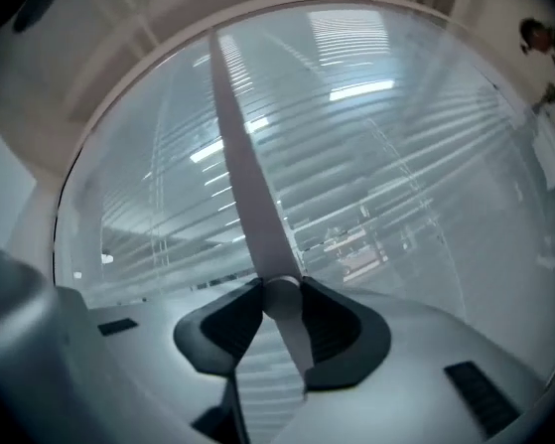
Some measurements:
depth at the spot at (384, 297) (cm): 12.7
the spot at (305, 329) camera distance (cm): 11.0
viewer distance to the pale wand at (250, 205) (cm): 13.5
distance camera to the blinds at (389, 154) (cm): 15.1
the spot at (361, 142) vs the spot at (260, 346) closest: spot at (260, 346)
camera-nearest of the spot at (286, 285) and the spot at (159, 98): spot at (286, 285)
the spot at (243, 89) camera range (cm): 21.6
